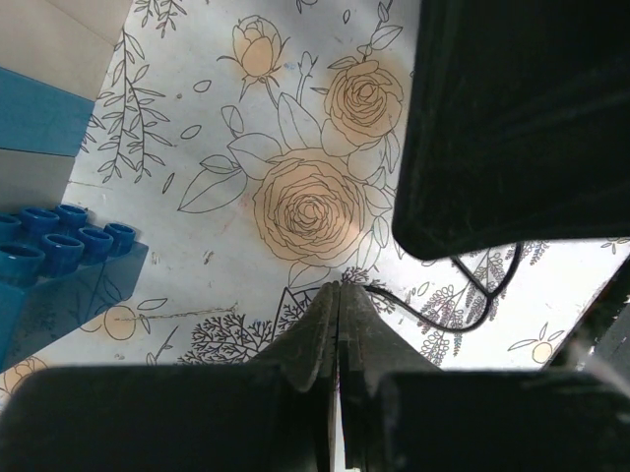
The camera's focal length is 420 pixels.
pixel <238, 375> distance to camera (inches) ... 1.3
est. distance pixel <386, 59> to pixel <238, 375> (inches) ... 5.2
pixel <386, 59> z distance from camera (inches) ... 5.6
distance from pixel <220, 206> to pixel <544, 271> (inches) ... 4.7
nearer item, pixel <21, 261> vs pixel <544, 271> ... pixel <21, 261>
